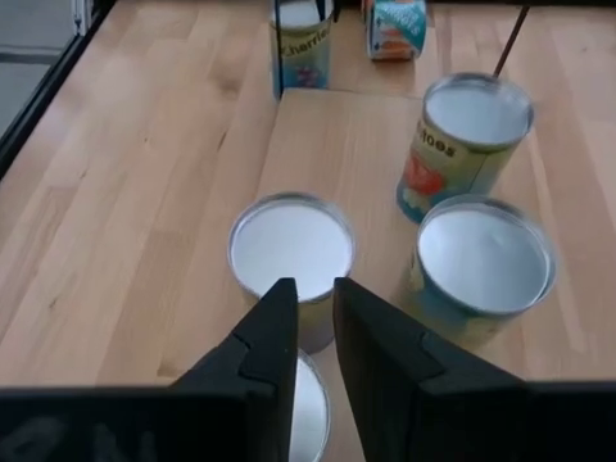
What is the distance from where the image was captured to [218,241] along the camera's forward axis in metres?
0.38

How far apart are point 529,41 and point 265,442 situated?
24.81 inches

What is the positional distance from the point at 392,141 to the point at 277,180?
11.3 centimetres

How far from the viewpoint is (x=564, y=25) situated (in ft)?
1.84

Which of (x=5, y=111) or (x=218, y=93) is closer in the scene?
(x=218, y=93)

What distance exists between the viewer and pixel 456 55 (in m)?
0.53

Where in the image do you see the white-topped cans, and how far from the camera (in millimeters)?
(293, 250), 219 millimeters

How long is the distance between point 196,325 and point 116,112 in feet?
0.96

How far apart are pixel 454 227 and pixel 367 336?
168 millimetres

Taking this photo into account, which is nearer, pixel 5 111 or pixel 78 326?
pixel 78 326

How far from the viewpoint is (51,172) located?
1.392ft

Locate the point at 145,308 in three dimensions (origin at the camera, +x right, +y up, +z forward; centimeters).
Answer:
(-13.7, -6.6, 34.1)

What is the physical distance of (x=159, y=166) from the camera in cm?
42.8

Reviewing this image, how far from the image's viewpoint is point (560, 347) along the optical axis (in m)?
0.33

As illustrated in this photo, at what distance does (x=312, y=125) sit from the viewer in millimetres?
400

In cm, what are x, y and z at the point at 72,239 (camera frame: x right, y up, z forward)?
(-22.4, -0.8, 37.9)

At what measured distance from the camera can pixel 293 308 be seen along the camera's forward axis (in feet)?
0.27

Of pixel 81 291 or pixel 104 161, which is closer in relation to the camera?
pixel 81 291
